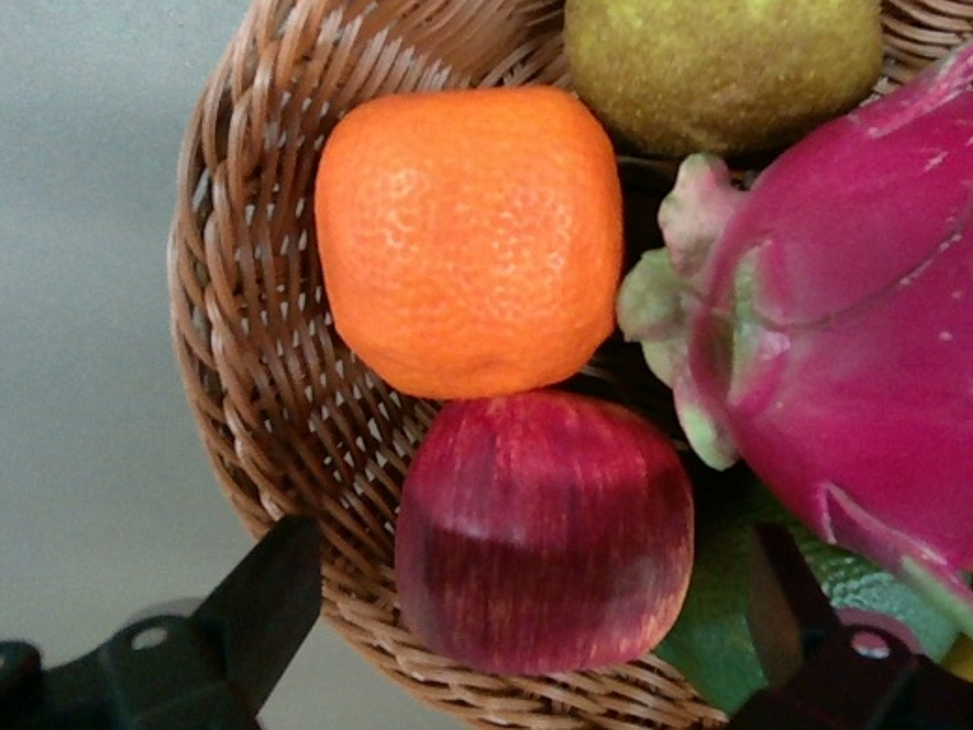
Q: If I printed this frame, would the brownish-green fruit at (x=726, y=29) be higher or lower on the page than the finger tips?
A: higher
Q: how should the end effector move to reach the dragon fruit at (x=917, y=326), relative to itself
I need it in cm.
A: 6.4 cm right, then 6.0 cm up, then 4.3 cm back
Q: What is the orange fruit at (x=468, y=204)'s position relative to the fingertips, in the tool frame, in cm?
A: 1.1 cm left, then 8.0 cm up, then 1.9 cm back
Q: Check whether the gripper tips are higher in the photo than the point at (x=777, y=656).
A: yes
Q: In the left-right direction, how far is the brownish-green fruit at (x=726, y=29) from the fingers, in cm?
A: 3.9 cm right
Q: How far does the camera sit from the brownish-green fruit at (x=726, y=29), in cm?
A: around 14.0 cm
